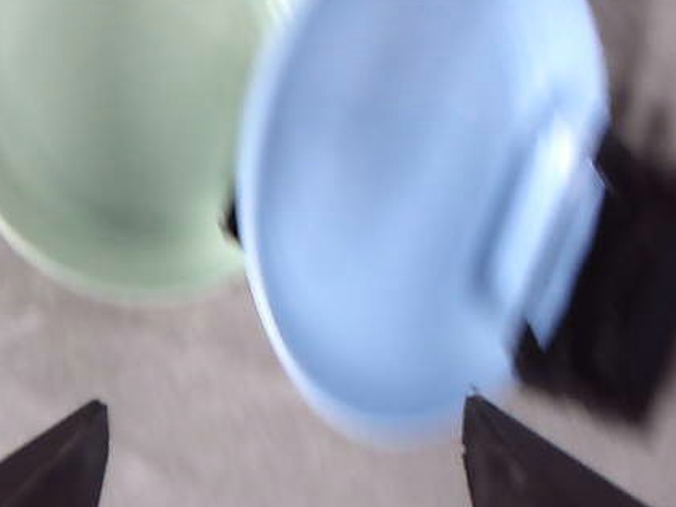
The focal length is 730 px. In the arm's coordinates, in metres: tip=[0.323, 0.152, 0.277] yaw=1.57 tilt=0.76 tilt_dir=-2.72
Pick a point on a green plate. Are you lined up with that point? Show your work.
Green plate: at (110, 75)
Where the gripper would land if lowered straight down: (469, 462)
Gap right in the picture ≈ -0.132 m
Gap up in the picture ≈ 0.164 m
Picture right, in the arm's axes = (cos(yaw), sin(yaw)) = (cos(1.57), sin(1.57)) = (0.001, 1.000)
Picture up, in the arm's axes = (-sin(yaw), cos(yaw)) = (-1.000, 0.001)
Move = gap right * picture right + gap up * picture up = -0.132 * (0.001, 1.000) + 0.164 * (-1.000, 0.001) = (-0.164, -0.132) m
Goal = tip + move = (0.323, 0.152) + (-0.164, -0.132) = (0.159, 0.020) m
Length of the move = sqrt((-0.164)^2 + (-0.132)^2) = 0.211 m
Lined up (within 0.02 m)? 0.211 >= 0.02, so no
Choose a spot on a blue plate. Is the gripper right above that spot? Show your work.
Blue plate: at (415, 154)
Where the gripper would land if lowered straight down: (469, 462)
Gap right in the picture ≈ -0.004 m
Gap up in the picture ≈ 0.123 m
Picture right, in the arm's axes = (cos(yaw), sin(yaw)) = (cos(1.57), sin(1.57)) = (0.001, 1.000)
Picture up, in the arm's axes = (-sin(yaw), cos(yaw)) = (-1.000, 0.001)
Move = gap right * picture right + gap up * picture up = -0.004 * (0.001, 1.000) + 0.123 * (-1.000, 0.001) = (-0.123, -0.004) m
Goal = tip + move = (0.323, 0.152) + (-0.123, -0.004) = (0.200, 0.148) m
Length of the move = sqrt((-0.123)^2 + (-0.004)^2) = 0.123 m
Lined up (within 0.02 m)? 0.123 >= 0.02, so no
